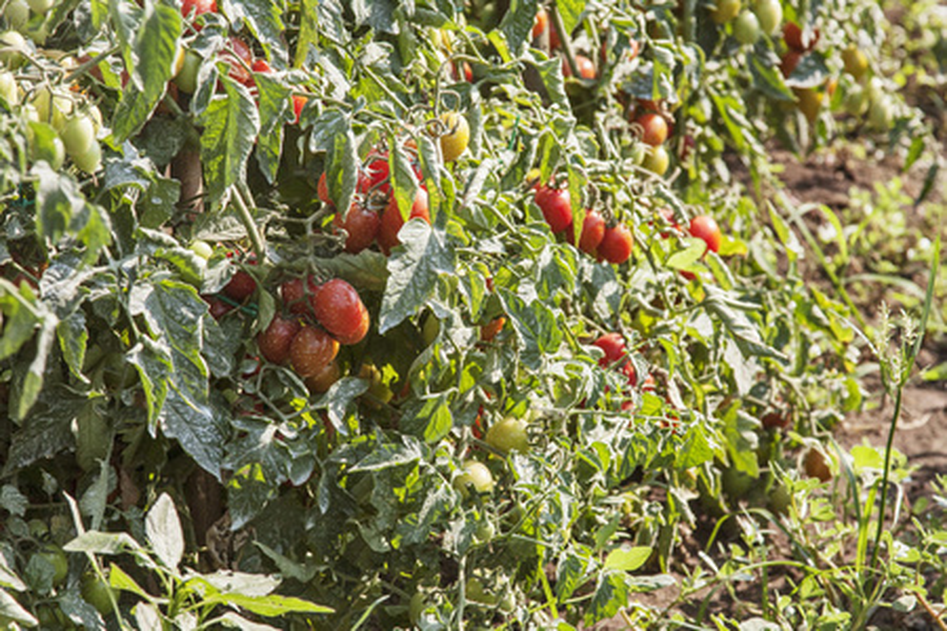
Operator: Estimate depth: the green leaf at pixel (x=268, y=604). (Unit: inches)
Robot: Around 41.3in.
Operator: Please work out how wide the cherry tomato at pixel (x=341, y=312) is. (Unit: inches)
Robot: Roughly 1.3in.
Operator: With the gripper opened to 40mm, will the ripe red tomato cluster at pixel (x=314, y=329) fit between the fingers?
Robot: No
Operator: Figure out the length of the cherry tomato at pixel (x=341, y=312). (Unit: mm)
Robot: It's 46mm long.
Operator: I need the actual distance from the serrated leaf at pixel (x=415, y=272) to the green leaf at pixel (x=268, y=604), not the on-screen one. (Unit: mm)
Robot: approx 241mm
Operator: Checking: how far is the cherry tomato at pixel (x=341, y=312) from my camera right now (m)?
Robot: The depth is 1.141m.
